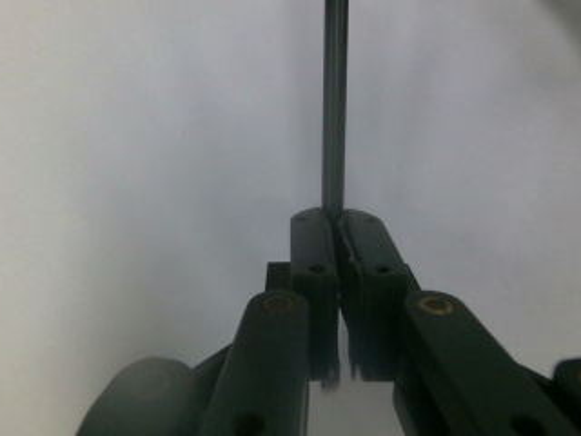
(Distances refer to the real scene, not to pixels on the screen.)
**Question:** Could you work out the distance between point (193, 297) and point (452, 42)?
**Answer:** Roughly 118 millimeters.

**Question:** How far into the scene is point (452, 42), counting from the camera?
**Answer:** Roughly 125 millimeters.

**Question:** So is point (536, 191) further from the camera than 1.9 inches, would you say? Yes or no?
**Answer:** Yes.

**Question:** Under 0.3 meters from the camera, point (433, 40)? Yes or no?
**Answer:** Yes.

